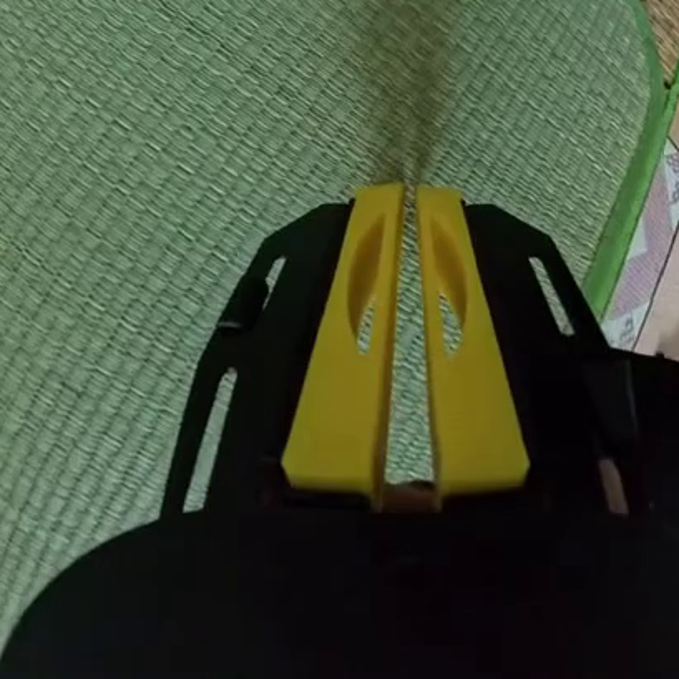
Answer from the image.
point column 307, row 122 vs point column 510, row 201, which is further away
Point column 510, row 201 is further away.
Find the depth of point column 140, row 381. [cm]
It's 25.0 centimeters away.
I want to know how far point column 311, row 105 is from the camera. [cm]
Point column 311, row 105 sits about 24.0 centimeters away.
